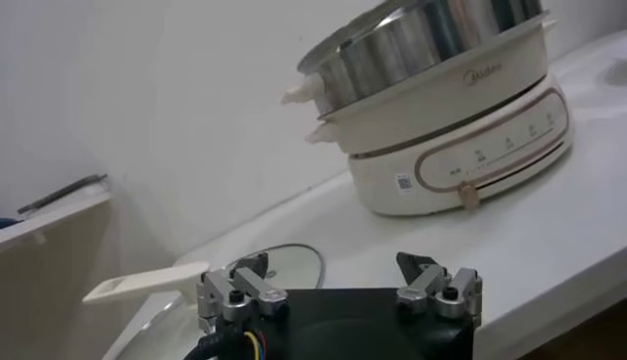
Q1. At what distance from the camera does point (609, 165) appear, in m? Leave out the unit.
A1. 0.298

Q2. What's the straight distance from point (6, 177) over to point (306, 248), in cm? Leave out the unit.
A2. 70.0

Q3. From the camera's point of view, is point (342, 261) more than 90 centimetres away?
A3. No.

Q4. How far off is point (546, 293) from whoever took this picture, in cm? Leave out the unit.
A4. 20.5

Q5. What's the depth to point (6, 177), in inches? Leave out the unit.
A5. 27.1

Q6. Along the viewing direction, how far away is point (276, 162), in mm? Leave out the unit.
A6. 767

